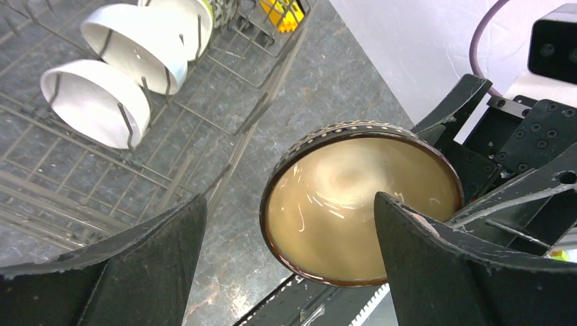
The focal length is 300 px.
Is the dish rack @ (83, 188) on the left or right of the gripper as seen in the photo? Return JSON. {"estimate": "left"}
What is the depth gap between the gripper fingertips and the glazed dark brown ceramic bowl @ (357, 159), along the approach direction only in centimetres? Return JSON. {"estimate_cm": 2.8}
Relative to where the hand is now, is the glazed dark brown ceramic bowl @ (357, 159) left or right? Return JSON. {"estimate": "right"}
